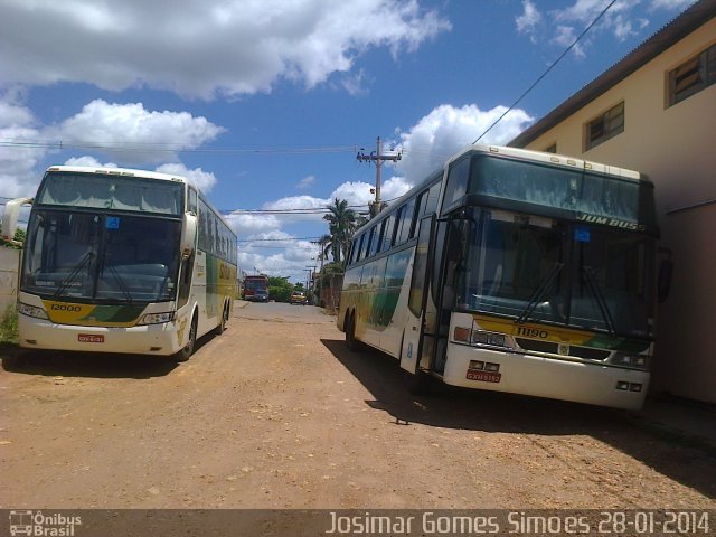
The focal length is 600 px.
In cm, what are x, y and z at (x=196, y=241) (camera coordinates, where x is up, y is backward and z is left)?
(51, -1120, 303)

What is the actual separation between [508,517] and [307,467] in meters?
1.83

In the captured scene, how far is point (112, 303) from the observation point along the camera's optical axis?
955 cm

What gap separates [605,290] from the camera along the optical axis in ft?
25.1

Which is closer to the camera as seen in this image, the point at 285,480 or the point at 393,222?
the point at 285,480

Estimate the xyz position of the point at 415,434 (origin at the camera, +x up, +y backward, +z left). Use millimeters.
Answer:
(-1873, -6746, -650)

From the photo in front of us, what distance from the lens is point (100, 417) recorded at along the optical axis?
271 inches

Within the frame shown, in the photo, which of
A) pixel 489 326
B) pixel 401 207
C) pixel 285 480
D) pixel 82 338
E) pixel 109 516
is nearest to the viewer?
pixel 109 516

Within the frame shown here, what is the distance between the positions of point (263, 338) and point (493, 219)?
10911 millimetres

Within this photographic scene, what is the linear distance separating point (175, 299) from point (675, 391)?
8.16 meters

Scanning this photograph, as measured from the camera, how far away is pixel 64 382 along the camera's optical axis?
8898 millimetres

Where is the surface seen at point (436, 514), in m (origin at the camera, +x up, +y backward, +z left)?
(-1.81, -4.40, -0.58)

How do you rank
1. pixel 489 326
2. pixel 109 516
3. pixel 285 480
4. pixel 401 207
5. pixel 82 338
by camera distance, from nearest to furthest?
pixel 109 516
pixel 285 480
pixel 489 326
pixel 82 338
pixel 401 207

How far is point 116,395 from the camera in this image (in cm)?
820

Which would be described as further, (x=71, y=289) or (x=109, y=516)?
(x=71, y=289)

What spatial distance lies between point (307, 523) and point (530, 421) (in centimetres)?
453

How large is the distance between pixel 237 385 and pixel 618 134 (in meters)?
8.53

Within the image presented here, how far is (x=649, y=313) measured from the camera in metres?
7.73

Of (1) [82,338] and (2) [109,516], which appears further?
(1) [82,338]

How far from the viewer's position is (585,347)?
742 centimetres

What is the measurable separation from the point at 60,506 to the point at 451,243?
17.0 feet

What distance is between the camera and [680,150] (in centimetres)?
961

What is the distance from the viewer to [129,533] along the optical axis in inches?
151
